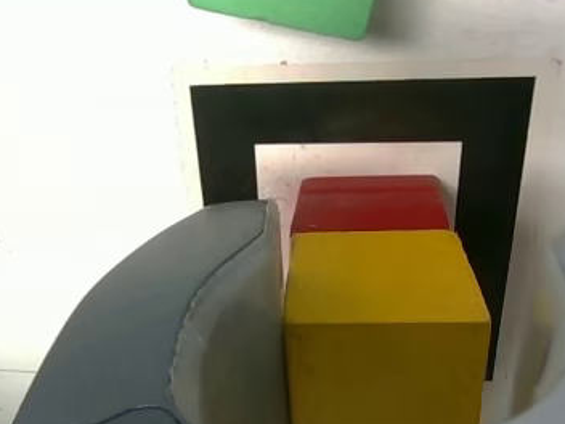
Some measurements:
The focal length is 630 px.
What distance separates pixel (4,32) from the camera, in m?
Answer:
Roughly 0.187 m.
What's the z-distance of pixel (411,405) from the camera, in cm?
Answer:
Roughly 12.3 cm from the viewpoint.
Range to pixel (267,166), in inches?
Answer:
Looks like 7.7 in.
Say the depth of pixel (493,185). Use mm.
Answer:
Roughly 190 mm.
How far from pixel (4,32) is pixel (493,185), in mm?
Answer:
About 152 mm, straight-line.
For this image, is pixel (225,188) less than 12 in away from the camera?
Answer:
yes
